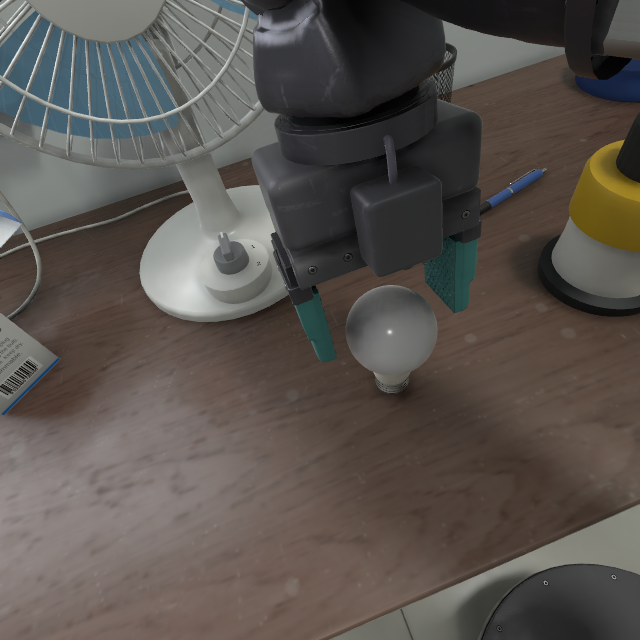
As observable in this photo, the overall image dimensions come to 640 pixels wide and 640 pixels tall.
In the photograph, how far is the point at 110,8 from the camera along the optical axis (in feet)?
0.68

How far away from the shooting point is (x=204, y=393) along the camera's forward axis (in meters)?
0.34

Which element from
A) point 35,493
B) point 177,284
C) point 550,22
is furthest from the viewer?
point 177,284

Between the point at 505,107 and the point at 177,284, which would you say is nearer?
the point at 177,284

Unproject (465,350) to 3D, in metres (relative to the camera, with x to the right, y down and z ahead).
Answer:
(0.120, 0.025, 0.321)

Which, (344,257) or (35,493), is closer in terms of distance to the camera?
(344,257)

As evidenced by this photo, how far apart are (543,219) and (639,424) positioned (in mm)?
218

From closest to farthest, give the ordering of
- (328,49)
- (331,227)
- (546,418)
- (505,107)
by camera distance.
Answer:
(328,49)
(331,227)
(546,418)
(505,107)

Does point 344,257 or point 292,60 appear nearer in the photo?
point 292,60

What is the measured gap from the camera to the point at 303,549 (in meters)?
0.25

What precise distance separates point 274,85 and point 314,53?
0.03 metres

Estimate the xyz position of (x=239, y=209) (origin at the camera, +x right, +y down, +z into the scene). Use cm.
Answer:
(-8.8, -12.0, 42.4)

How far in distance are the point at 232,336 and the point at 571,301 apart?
29.7 centimetres

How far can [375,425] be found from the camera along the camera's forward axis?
294 millimetres

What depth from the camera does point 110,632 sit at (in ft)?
0.79

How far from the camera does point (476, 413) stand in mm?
288

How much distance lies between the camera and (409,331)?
226 mm

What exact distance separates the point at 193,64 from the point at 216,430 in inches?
17.16

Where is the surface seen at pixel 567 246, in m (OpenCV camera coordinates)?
(0.201, -0.060, 0.316)

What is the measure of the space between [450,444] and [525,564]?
79.6 centimetres

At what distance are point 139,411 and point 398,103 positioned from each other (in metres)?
0.31

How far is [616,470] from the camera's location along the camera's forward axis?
0.823 ft

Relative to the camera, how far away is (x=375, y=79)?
0.13 metres
